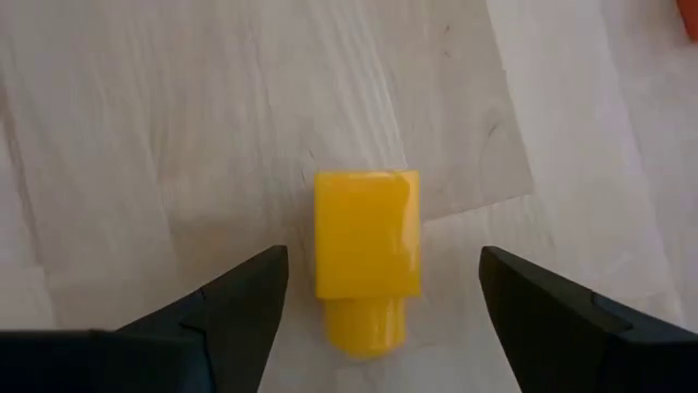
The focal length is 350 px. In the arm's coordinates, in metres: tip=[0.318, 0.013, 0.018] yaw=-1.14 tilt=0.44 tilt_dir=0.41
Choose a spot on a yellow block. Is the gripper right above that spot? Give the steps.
Yellow block: pixel (366, 201)
Spot straight below the gripper: (384, 258)
Error right in the picture ≈ -0.005 m
Error up in the picture ≈ 0.017 m
Picture right, in the arm's axes = (cos(yaw), sin(yaw)) = (cos(-1.14), sin(-1.14)) = (0.418, -0.909)
Picture up, in the arm's axes = (-sin(yaw), cos(yaw)) = (0.909, 0.418)
Move = error right · picture right + error up · picture up = -0.005 · (0.418, -0.909) + 0.017 · (0.909, 0.418) = (0.013, 0.012) m
New position = tip + move = (0.318, 0.013) + (0.013, 0.012) = (0.331, 0.025) m
Length of the move = √(0.013² + 0.012²) = 0.018 m
Lined up (within 0.02 m)? 0.018 < 0.02, so yes
